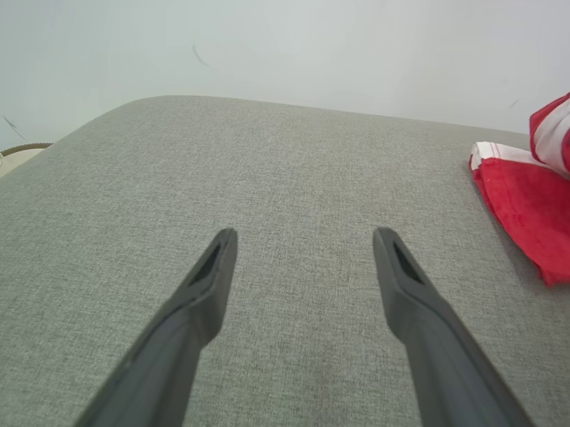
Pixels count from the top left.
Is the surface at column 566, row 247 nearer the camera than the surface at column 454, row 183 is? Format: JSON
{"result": true}
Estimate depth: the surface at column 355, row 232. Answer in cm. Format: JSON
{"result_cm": 23.4}
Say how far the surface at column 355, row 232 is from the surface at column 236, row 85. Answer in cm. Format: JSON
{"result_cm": 46.3}
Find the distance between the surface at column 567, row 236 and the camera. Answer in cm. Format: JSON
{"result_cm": 21.4}
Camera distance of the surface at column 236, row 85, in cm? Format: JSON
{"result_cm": 60.6}
